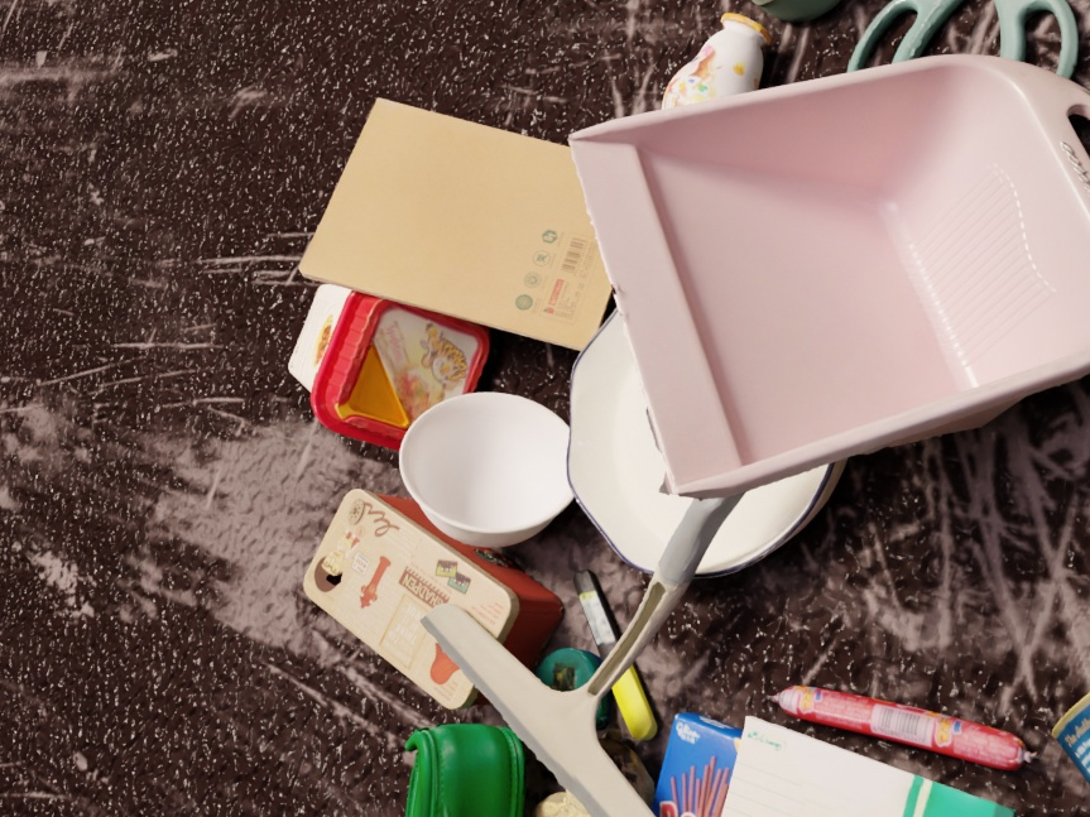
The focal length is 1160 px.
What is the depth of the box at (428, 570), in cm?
79.1
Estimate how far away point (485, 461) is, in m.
0.745
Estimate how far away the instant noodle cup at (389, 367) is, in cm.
85.6
